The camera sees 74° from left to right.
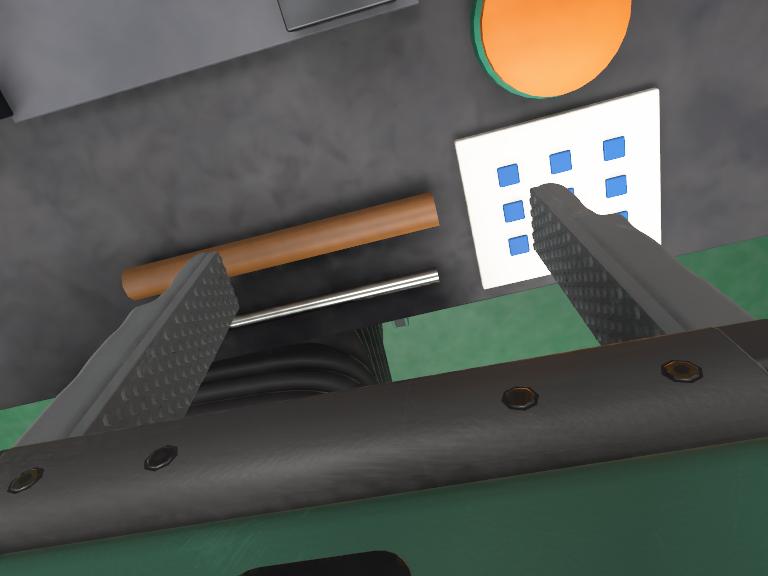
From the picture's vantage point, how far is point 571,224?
5.54 inches

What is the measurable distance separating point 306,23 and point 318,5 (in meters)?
0.01

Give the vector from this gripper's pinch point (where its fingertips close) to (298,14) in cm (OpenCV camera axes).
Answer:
(-4.8, -15.0, 12.2)

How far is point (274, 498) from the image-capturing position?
0.202ft

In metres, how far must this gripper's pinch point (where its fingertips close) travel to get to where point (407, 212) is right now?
0.21

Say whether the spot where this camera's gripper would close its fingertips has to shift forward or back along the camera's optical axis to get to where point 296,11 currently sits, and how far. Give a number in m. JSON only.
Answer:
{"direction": "forward", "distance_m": 0.121}

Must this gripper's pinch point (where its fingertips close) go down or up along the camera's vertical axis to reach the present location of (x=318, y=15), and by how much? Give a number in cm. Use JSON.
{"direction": "up", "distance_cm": 14.9}

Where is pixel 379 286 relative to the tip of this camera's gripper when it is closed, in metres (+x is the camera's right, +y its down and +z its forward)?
(-0.001, 0.012, 0.251)

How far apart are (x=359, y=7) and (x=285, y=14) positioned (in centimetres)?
4.4

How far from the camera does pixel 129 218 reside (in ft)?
1.38

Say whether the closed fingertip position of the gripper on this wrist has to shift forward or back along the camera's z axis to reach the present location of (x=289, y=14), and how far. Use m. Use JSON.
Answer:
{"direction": "forward", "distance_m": 0.122}

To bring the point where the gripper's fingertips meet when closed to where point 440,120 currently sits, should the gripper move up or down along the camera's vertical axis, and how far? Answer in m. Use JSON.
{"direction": "up", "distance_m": 0.112}

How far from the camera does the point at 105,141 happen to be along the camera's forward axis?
39.1 centimetres

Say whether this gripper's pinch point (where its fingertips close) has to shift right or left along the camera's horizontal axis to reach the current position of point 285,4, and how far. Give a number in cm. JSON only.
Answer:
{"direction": "left", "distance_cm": 5.6}

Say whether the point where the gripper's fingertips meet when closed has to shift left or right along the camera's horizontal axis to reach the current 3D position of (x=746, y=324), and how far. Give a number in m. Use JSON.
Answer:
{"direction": "right", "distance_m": 0.063}

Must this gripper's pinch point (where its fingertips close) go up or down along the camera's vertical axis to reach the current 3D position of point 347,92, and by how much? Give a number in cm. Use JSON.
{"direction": "up", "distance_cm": 12.9}

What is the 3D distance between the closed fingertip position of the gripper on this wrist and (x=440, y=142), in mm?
234

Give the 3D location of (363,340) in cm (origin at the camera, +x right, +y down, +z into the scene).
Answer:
(-2.5, 6.4, 62.5)

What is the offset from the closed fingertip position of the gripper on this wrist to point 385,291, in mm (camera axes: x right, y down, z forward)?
(4, 17, 251)
